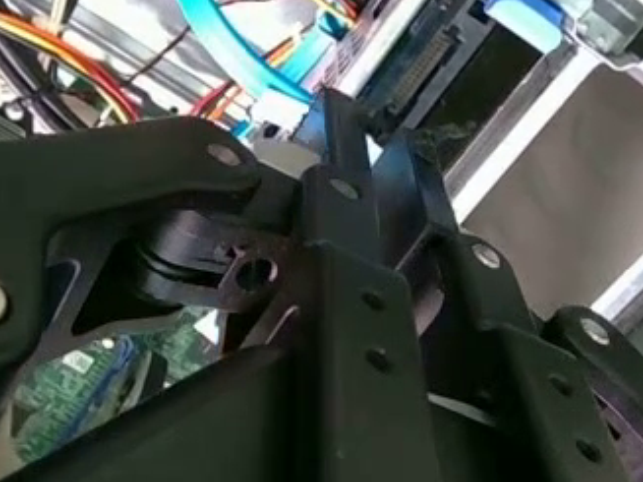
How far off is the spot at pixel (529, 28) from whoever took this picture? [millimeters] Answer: 162 mm.
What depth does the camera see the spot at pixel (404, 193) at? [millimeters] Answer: 143 mm.
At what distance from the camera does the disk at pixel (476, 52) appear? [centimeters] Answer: 17.4 cm.
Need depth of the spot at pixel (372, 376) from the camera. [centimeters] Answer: 8.1 cm.
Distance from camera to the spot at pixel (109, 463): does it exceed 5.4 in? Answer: No.
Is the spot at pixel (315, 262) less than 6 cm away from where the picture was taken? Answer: No.
